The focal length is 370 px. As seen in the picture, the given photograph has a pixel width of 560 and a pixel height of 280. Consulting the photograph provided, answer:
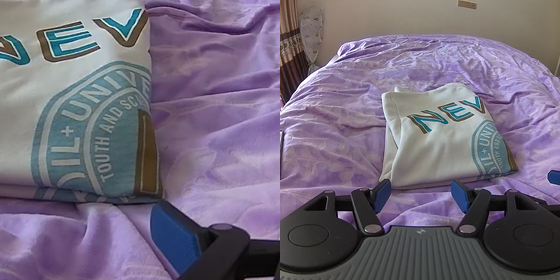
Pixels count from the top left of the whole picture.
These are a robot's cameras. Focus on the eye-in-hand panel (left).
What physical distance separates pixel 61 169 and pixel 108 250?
70 mm

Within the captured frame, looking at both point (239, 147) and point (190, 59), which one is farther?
point (190, 59)

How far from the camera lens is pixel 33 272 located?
182 millimetres

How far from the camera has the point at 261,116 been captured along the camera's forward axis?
0.929ft

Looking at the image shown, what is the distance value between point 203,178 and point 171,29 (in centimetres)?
22.3

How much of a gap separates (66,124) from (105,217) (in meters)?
0.076

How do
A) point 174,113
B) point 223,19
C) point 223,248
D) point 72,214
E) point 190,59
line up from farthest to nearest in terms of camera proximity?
point 223,19
point 190,59
point 174,113
point 72,214
point 223,248

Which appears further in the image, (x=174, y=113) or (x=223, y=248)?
(x=174, y=113)

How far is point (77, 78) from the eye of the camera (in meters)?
0.308

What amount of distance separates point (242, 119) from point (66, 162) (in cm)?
14.8

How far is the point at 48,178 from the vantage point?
0.250m

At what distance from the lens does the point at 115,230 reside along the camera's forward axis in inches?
8.90

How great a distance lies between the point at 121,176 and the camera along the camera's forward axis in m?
0.262

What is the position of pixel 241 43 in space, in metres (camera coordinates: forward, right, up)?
(0.411, 0.120, 0.107)

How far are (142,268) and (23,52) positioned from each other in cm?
24.0

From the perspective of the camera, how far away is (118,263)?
198 millimetres

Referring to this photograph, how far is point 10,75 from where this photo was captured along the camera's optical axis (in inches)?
12.02

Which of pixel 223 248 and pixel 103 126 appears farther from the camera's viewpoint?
pixel 103 126

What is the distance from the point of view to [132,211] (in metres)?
0.257

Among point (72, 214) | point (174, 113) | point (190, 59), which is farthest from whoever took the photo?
point (190, 59)

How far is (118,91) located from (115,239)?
0.403ft

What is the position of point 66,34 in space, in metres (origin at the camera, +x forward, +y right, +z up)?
(0.373, -0.074, 0.109)

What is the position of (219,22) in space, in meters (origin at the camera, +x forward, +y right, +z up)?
(0.450, 0.105, 0.144)
